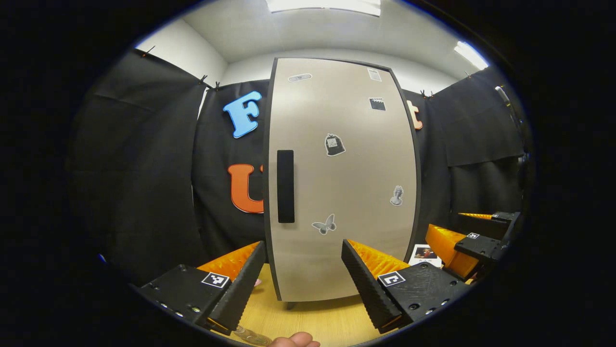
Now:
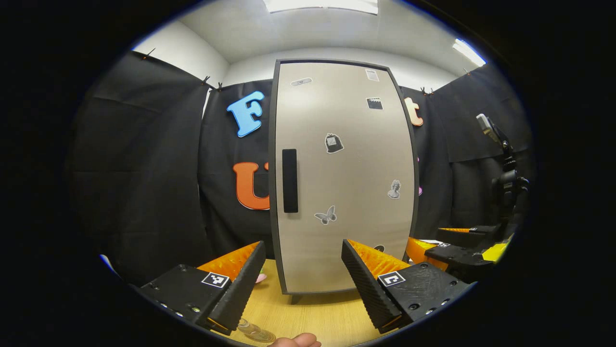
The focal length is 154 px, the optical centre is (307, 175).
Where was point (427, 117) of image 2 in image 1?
[426, 121]
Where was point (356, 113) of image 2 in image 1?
[358, 114]
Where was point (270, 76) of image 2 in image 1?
[268, 76]
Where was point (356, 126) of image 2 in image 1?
[357, 127]
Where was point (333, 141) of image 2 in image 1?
[333, 143]
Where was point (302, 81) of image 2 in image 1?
[301, 77]
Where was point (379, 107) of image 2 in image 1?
[382, 108]
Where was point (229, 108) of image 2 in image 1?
[225, 108]
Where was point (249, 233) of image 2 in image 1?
[243, 236]
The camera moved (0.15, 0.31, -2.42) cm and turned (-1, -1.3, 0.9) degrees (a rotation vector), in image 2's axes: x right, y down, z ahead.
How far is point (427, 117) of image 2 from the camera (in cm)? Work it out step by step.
Match in image 1: (426, 121)
Lens distortion: too large to triangulate
Estimated depth: about 85.5 cm
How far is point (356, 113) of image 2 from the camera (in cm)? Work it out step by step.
Match in image 1: (358, 114)
Lens distortion: too large to triangulate
Estimated depth: about 32.6 cm
